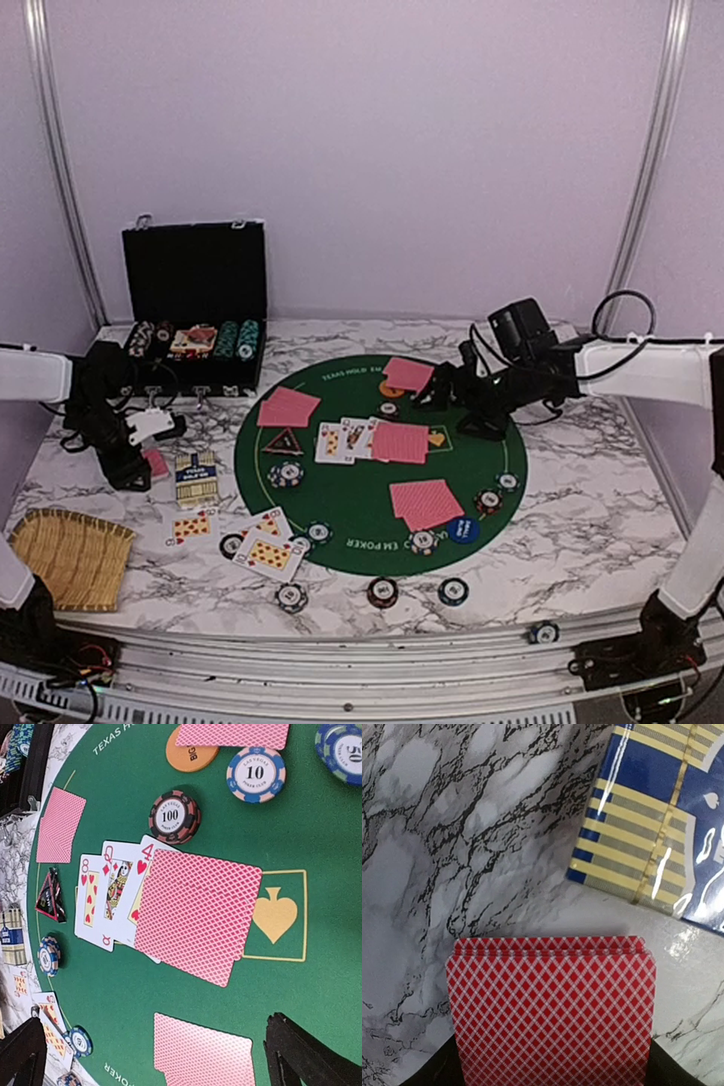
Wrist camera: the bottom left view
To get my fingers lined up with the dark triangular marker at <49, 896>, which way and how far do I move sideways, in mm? left 125mm
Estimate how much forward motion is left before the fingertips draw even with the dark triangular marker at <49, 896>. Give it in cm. 20.6cm
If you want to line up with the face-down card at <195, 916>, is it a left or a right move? right
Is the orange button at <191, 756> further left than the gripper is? no
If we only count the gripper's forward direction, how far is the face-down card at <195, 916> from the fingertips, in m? 0.101m
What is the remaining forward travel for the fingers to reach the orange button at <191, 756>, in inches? 5.8in
